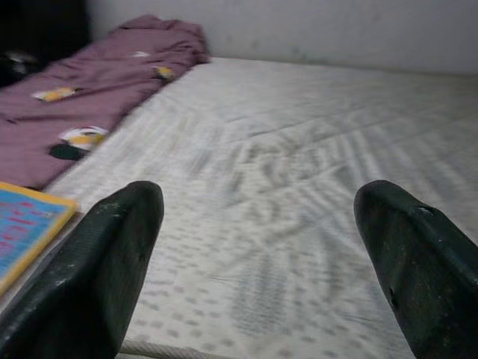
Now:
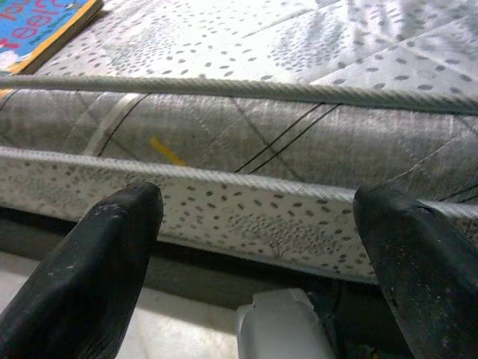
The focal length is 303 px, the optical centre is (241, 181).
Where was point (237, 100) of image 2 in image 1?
out of view
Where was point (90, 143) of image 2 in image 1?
out of view
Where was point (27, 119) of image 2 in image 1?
out of view
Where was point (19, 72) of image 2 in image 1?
out of view
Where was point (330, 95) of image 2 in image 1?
out of view
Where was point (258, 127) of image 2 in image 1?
out of view
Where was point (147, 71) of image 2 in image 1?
hidden
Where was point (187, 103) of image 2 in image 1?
out of view
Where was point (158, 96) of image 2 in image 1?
out of view
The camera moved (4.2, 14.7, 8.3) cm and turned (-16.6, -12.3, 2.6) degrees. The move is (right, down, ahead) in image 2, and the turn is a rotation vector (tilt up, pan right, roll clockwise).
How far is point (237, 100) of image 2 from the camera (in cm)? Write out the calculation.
Same point in image 1: out of view, so can't triangulate
Depth ≈ 22.4 cm
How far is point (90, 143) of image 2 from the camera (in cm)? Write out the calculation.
Same point in image 1: out of view, so can't triangulate
Depth ≈ 27.5 cm
